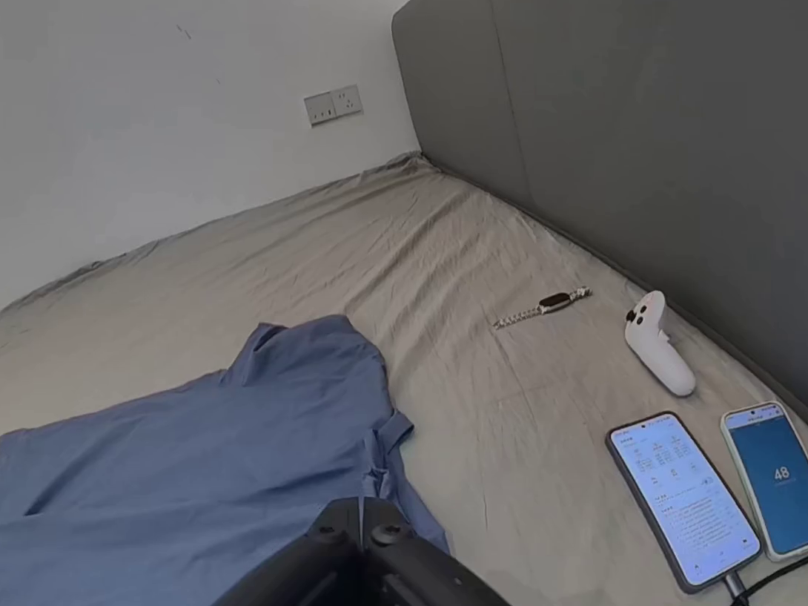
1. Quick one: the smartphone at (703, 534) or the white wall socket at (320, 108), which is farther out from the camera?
the white wall socket
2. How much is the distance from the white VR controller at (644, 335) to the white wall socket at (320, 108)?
47.5 in
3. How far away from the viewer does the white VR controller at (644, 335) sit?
15.2 in
